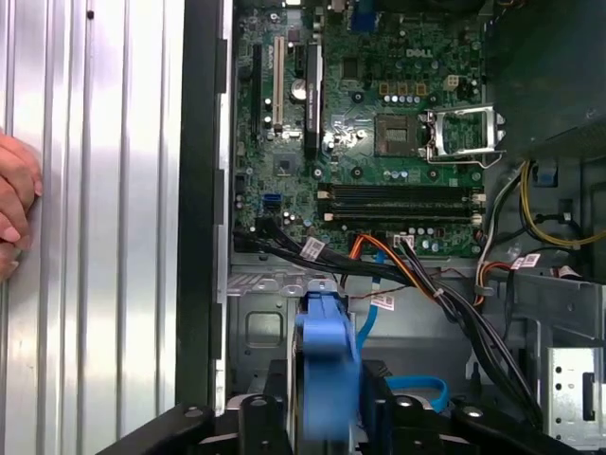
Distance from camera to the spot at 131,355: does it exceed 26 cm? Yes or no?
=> yes
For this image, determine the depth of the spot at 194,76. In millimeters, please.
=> 212 mm
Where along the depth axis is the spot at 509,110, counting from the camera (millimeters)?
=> 340 mm
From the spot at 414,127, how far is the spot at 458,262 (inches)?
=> 5.6 in
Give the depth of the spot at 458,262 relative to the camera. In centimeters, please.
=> 37.9 cm
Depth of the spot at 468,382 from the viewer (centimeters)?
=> 38.4 cm
